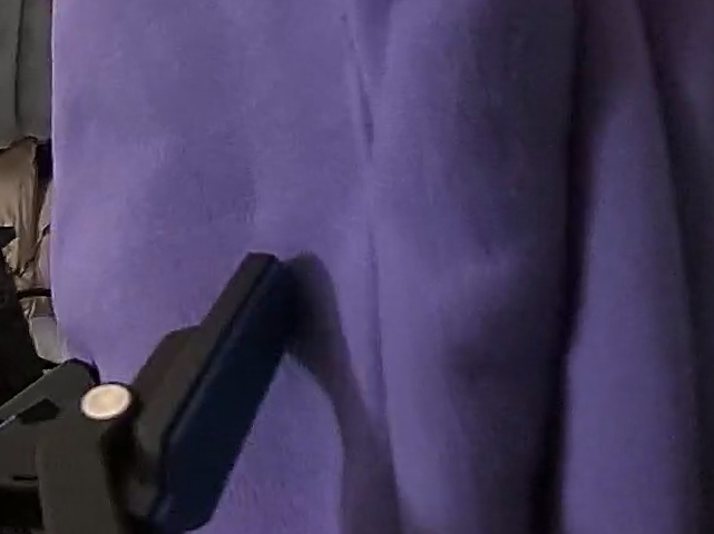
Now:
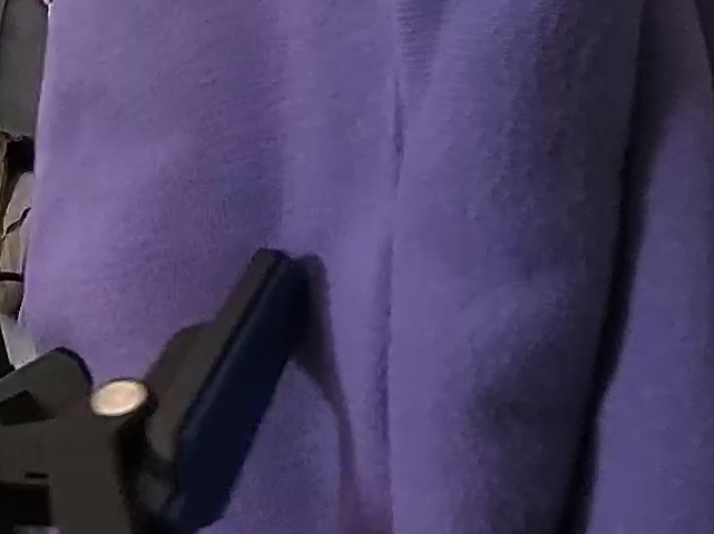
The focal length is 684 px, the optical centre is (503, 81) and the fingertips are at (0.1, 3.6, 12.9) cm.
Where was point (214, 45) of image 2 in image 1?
[192, 48]
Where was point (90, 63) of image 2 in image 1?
[89, 73]
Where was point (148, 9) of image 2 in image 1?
[132, 19]
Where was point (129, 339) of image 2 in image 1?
[136, 338]
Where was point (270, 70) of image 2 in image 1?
[241, 70]
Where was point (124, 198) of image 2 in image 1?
[127, 202]
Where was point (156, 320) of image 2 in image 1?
[160, 317]
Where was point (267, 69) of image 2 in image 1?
[239, 69]
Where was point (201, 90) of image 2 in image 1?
[183, 92]
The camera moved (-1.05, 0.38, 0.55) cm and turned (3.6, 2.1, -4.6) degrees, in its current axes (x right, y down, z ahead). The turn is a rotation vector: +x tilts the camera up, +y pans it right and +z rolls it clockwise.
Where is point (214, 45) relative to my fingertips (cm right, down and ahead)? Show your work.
In image 1: (192, 48)
Lens distortion: too large to triangulate
Estimated depth ~ 12.0 cm
Right of the camera ~ -5.4 cm
Down from the camera ~ -0.7 cm
From the fingertips = (right, down, depth) - fingertips = (-5.4, -0.7, 12.0) - (0.1, 3.6, 12.9) = (-5.5, -4.3, -0.9) cm
Between the fingers? no
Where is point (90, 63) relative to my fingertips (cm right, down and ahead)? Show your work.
In image 1: (89, 73)
Lens distortion: too large to triangulate
Estimated depth ~ 13.9 cm
Right of the camera ~ -9.7 cm
Down from the camera ~ -0.4 cm
From the fingertips = (right, down, depth) - fingertips = (-9.7, -0.4, 13.9) - (0.1, 3.6, 12.9) = (-9.8, -4.0, 1.0) cm
Between the fingers? no
